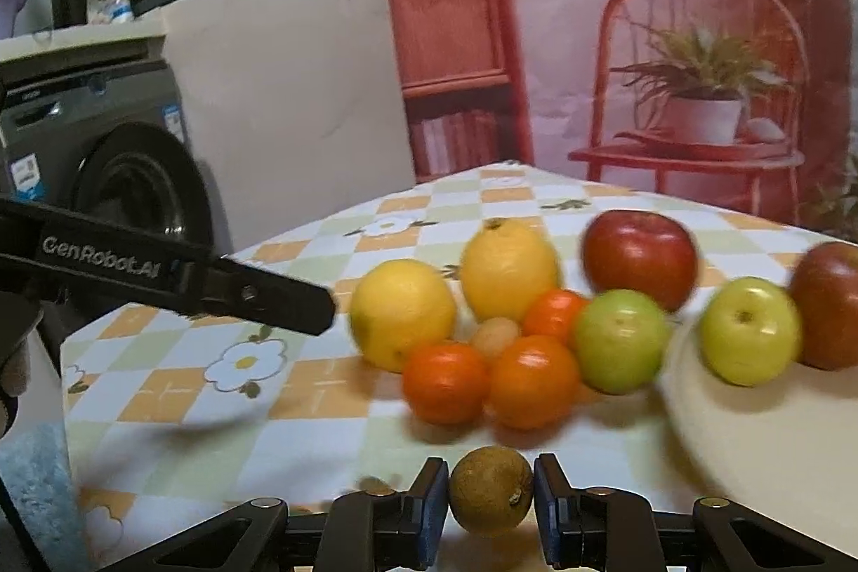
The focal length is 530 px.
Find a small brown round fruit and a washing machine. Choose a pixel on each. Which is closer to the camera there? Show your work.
Small brown round fruit: pixel (491, 490), depth ≈ 13.0 cm
Washing machine: pixel (108, 164), depth ≈ 82.3 cm
Compare the depths: 13.0 < 82.3
Closer: small brown round fruit
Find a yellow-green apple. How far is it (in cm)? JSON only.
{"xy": [750, 330], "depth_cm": 20.0}
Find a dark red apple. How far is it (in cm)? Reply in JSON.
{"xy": [845, 304], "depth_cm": 19.3}
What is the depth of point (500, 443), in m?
0.216
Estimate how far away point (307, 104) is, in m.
1.104
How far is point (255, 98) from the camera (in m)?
1.091
